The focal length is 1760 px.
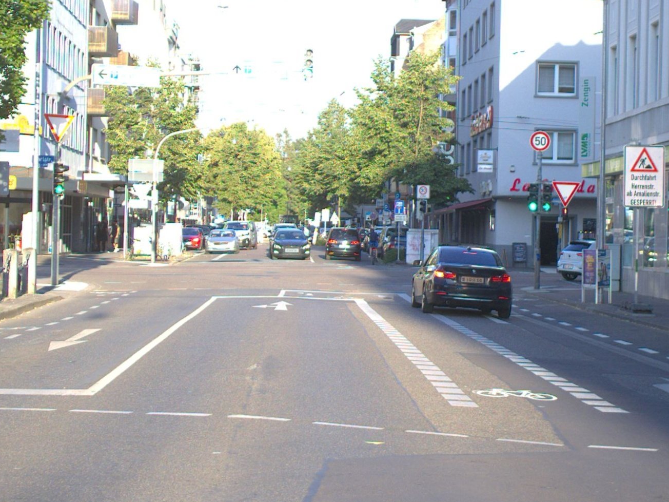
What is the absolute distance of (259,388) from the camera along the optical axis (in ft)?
54.0

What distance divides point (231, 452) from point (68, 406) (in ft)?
11.6

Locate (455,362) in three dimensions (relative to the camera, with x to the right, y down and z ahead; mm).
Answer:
(1445, 1329, 21077)

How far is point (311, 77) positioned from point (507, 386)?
30.4m

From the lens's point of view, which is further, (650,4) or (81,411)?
(650,4)

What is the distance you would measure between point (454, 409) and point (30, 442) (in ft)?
14.0

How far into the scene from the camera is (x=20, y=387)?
54.5 feet

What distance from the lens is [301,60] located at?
47746 mm

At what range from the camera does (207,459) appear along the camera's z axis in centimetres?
1127

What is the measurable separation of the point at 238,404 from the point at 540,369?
277 inches

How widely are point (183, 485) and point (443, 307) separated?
25447 millimetres

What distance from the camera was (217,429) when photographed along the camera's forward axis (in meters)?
12.9

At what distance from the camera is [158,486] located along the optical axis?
33.2 ft

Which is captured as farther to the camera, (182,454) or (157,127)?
(157,127)

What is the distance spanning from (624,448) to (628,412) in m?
3.06

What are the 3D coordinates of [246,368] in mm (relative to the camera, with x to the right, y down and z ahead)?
(-935, 1239, 18645)

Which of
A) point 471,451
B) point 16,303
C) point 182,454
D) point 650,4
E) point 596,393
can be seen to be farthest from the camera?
point 650,4

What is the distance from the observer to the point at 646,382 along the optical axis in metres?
19.8

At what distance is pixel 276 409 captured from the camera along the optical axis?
14.5 meters

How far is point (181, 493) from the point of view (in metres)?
9.90

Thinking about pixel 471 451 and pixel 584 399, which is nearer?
pixel 471 451

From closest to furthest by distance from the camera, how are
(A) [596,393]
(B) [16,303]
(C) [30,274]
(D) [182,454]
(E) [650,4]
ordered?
(D) [182,454] → (A) [596,393] → (B) [16,303] → (C) [30,274] → (E) [650,4]

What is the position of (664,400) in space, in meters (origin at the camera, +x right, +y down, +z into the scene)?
(3.27, 1.47, 17.48)
